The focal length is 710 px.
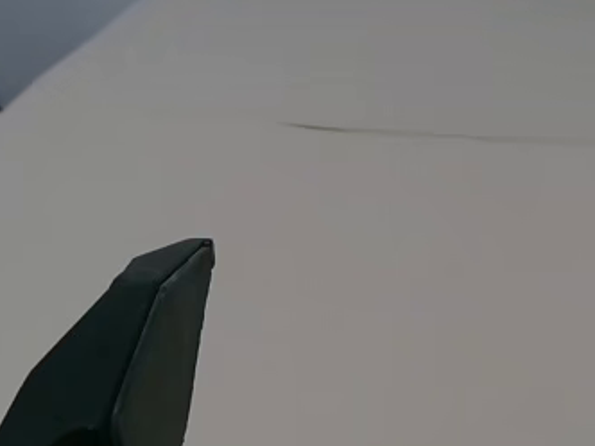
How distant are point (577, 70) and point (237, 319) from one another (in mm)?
306

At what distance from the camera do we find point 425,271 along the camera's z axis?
0.916 feet

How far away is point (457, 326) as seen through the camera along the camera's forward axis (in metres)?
0.250

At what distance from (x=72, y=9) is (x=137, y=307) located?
1.374 metres

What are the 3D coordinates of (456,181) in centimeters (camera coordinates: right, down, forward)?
(7.7, -2.0, 33.8)

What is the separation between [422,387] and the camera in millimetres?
226

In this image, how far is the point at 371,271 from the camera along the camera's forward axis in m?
0.282

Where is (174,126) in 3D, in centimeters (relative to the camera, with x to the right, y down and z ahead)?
(-6.9, -5.5, 41.3)

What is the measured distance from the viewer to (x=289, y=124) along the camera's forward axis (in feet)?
1.335

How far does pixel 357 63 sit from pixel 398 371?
11.53 inches

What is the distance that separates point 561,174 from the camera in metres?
0.336

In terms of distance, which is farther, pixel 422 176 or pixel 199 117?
pixel 199 117

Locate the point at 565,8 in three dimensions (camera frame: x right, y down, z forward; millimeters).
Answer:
(217, -174, 560)

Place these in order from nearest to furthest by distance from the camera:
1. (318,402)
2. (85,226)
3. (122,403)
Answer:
(122,403)
(318,402)
(85,226)

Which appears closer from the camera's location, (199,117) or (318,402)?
(318,402)

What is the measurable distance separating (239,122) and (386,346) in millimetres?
207

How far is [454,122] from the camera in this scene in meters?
0.396

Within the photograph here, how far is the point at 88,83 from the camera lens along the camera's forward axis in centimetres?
47.8

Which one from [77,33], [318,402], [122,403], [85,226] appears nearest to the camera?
[122,403]

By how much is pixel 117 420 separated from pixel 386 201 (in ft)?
0.842

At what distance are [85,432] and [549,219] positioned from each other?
0.265 metres

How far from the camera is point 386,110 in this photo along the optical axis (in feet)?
1.363

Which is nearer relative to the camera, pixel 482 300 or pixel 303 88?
pixel 482 300
